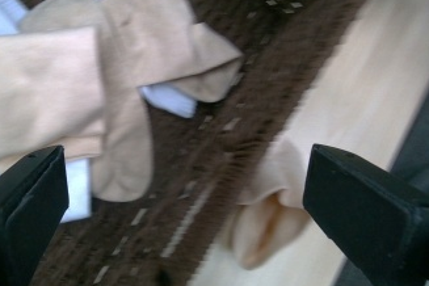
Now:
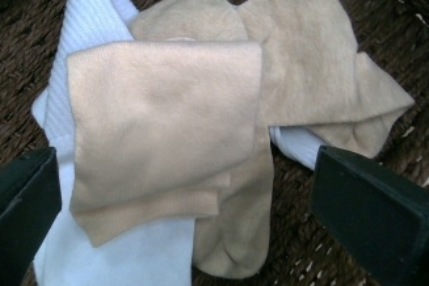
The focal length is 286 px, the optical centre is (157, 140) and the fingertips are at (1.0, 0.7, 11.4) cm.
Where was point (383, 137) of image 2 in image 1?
[225, 84]
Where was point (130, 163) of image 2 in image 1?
[20, 120]
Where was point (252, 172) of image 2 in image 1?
[131, 122]
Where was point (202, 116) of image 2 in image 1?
[63, 80]
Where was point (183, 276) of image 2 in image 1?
[81, 201]
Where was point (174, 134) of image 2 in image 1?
[47, 96]
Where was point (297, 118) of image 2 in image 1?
[156, 77]
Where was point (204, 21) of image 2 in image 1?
[71, 14]
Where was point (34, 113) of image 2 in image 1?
out of view
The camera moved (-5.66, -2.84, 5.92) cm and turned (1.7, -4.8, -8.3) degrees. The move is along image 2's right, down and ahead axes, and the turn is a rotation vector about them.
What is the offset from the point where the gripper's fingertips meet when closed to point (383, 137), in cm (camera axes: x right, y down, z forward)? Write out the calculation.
In image 1: (225, 84)
Lens distortion: small
Without the rotation = (225, 84) rotated by (-1.7, 4.8, 8.3) degrees = (257, 104)
Parallax in x = 257 - 383 = -126 px
Pixels from centre = 257 - 157 = 100 px
Depth = (focal length × move right - pixels from centre × move ahead) / parallax = (286 × (-5.66) - 100 × 5.92) / (-126) = (-1618.76 - 592) / (-126) = -2210.76 / (-126) = 17.5 cm
Right of the camera ≈ 14.0 cm
Down from the camera ≈ -0.2 cm
Offset = (right, down, depth) - fingertips = (14.0, -0.2, 17.5) - (1.0, 0.7, 11.4) = (13.0, -0.9, 6.1) cm
If I closed now, would that point be between the fingertips? no
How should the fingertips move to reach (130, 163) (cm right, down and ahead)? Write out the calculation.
In image 1: (20, 120)
Lens distortion: small
Without the rotation = (20, 120) rotated by (-1.7, 4.8, 8.3) degrees = (52, 112)
Parallax in x = 52 - 130 = -78 px
Pixels from centre = 52 - 157 = -105 px
Depth = (focal length × move right - pixels from centre × move ahead) / parallax = (286 × (-5.66) - (-105) × 5.92) / (-78) = (-1618.76 - (-621.6)) / (-78) = -997.16 / (-78) = 12.8 cm
Right of the camera = (x - centre x) × depth / focal length = (130 - 157) × 12.8 / 286 = -1.2 cm
Down from the camera = (y - centre y) × depth / focal length = (163 - 140) × 12.8 / 286 = 1.0 cm
Offset = (right, down, depth) - fingertips = (-1.2, 1.0, 12.8) - (1.0, 0.7, 11.4) = (-2.2, 0.3, 1.4) cm
If I closed now, would that point be between the fingertips? maybe
